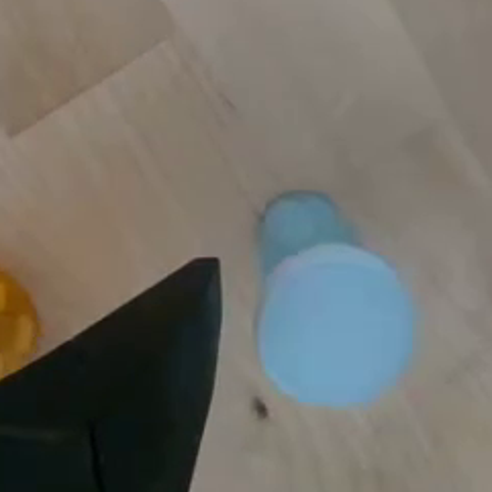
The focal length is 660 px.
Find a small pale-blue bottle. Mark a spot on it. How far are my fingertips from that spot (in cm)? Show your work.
Where the fingertips would meet: at (365, 281), depth ~ 10.9 cm
Small pale-blue bottle: at (331, 307), depth ~ 10.5 cm
Forward = object depth - fingertip depth = 10.5 - 10.9 = -0.4 cm
Right of the fingertips ~ -0.6 cm
Down from the fingertips ~ 0.3 cm
Straight-line distance = sqrt(forward**2 + right**2 + down**2) = sqrt((-0.4)**2 + (-0.6)**2 + 0.3**2) = 0.8 cm
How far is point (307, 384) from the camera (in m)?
0.11
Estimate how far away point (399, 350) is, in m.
0.11
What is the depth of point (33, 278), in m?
0.16
